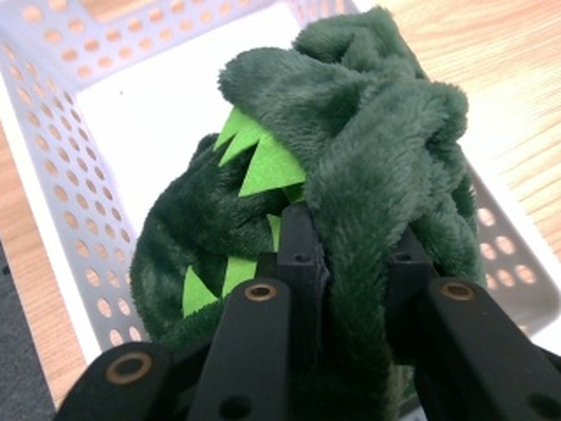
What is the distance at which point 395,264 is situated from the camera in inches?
2.86

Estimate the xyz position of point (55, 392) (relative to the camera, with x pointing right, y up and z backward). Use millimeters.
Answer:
(-124, -100, -214)

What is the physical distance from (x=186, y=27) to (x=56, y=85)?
0.086 metres

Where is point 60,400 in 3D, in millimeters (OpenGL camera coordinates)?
(-120, -104, -213)

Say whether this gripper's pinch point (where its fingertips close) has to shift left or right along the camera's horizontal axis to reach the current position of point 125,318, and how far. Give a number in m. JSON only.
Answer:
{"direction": "left", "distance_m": 0.084}

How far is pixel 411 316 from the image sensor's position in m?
0.075

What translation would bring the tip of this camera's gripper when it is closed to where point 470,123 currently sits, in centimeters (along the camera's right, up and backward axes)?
(10.7, 6.3, -12.4)

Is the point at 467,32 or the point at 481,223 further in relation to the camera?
the point at 467,32

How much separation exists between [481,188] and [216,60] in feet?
0.609

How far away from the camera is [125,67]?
0.253 meters

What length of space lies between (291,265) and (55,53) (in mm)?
222

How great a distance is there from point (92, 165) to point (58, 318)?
8.9 centimetres

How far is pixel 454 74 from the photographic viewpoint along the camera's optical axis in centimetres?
24.6

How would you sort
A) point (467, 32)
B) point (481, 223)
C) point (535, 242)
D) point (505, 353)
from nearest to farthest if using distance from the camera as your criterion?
point (505, 353)
point (535, 242)
point (481, 223)
point (467, 32)

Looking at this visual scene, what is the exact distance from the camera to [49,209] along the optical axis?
0.524ft

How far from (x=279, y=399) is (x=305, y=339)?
0.028 m

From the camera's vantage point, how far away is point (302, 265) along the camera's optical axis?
2.92 inches

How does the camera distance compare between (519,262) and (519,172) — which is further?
(519,172)

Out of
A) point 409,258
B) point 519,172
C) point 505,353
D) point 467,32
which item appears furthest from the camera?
point 467,32

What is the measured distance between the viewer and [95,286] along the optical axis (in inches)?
6.44

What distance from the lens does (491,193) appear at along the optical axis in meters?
0.150

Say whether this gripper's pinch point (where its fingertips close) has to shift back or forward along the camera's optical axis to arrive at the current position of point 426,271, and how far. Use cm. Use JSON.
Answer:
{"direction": "back", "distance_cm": 4.0}

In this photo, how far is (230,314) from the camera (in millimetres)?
66

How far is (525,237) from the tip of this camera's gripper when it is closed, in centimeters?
8.7

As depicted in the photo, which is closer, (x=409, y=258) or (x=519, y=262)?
(x=409, y=258)

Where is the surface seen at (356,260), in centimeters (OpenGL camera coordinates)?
(1.5, -1.0, -7.5)

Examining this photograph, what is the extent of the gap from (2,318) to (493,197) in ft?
3.280
